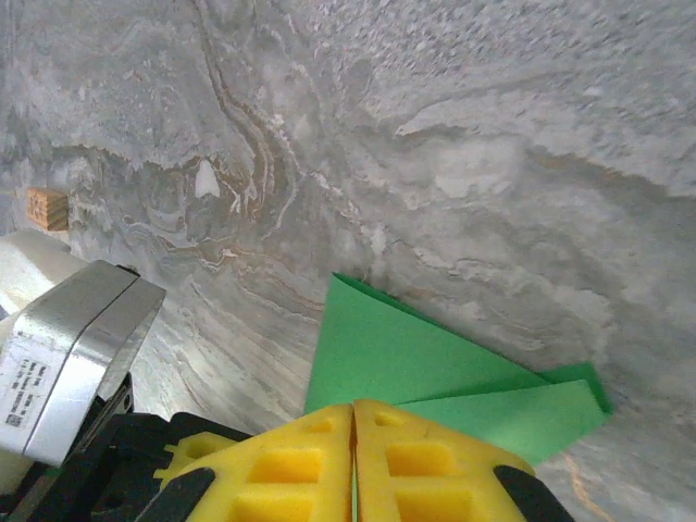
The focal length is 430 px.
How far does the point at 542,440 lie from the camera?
102 mm

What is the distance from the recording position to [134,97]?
0.24 meters

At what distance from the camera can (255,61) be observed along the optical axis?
6.63 inches

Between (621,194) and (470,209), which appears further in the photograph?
(470,209)

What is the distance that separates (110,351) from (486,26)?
0.403 feet

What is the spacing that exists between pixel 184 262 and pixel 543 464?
183mm

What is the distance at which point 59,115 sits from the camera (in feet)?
1.11

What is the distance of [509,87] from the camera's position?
104 mm

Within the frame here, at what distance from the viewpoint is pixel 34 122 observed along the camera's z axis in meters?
0.39

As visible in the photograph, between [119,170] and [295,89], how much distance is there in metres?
0.17

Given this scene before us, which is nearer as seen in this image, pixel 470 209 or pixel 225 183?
pixel 470 209

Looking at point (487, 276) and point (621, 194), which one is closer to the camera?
point (621, 194)

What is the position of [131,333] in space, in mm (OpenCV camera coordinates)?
(-55, 18, 107)

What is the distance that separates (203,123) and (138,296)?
0.11m

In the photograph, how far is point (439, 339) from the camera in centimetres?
12.0

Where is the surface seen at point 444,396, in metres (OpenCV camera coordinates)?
(0.027, 0.038, 0.121)

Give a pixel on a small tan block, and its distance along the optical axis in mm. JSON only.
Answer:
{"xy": [47, 207], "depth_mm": 335}

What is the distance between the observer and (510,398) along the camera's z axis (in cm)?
10.7
